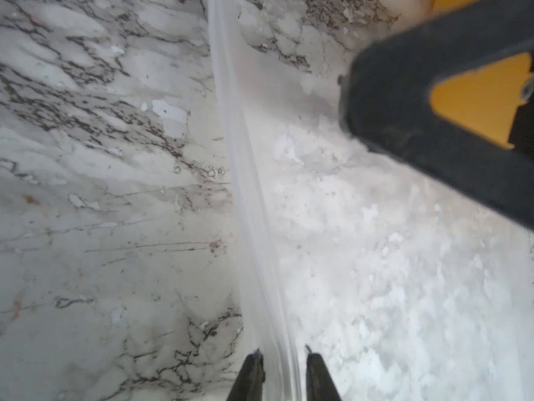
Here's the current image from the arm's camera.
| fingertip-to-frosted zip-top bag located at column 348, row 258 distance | 3 inches |
